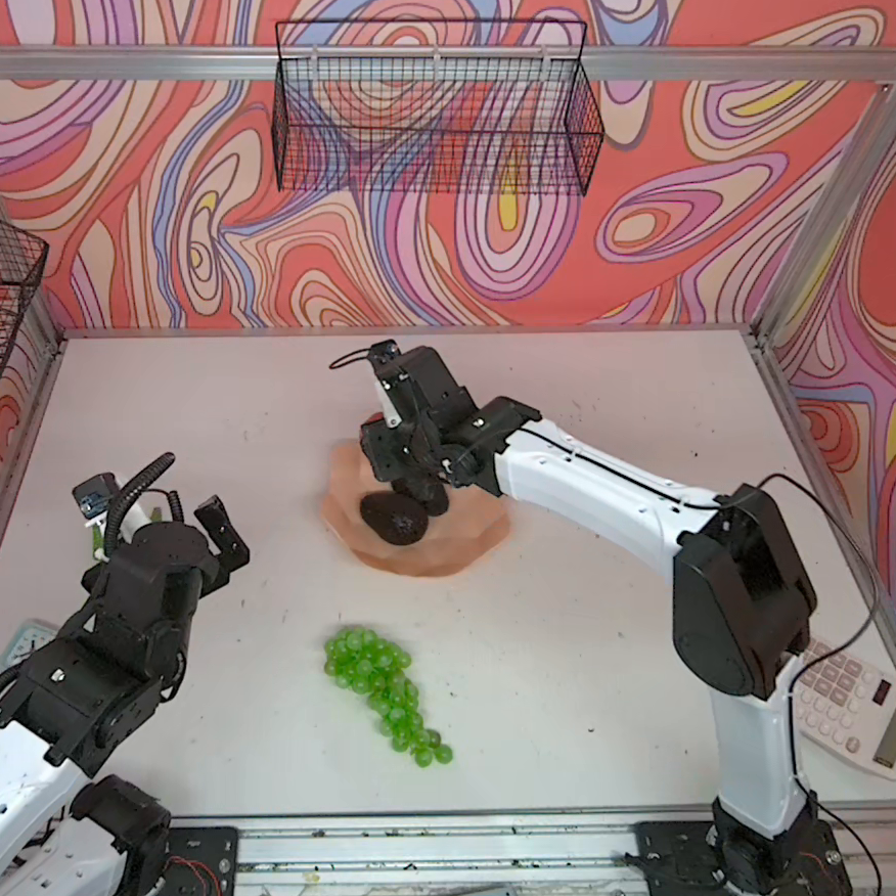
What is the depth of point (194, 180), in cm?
106.8
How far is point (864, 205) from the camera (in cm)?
104.2
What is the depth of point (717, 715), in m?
0.61
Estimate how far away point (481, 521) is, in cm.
98.5
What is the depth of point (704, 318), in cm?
128.7
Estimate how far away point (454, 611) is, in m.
0.93
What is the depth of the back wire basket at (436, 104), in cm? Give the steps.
Endpoints: (436, 18), (436, 191)
Real span ≈ 23.3 cm
Span in the image = 191 - 18 = 173 px
Focal length ≈ 750 px
Depth = focal length * real span / span in the image = 750 * 23.3 / 173 = 101.0 cm
